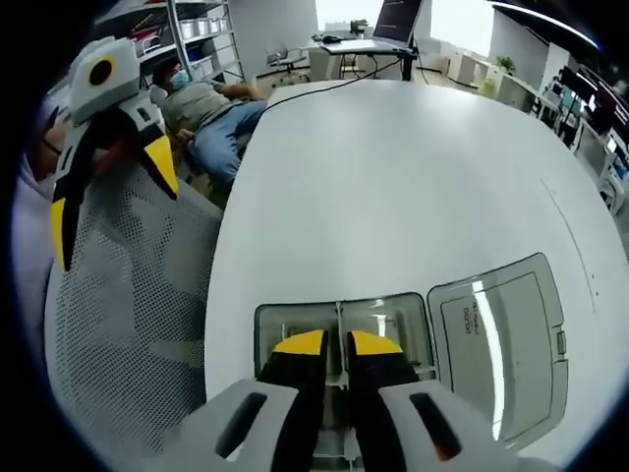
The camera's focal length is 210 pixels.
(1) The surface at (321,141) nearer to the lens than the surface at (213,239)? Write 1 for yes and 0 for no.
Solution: 0
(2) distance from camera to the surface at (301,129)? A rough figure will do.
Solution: Roughly 330 mm.
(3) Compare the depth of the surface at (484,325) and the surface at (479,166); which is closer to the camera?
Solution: The surface at (484,325).
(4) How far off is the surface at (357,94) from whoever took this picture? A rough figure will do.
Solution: Roughly 412 mm.
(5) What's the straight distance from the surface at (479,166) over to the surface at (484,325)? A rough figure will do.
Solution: Roughly 272 mm.
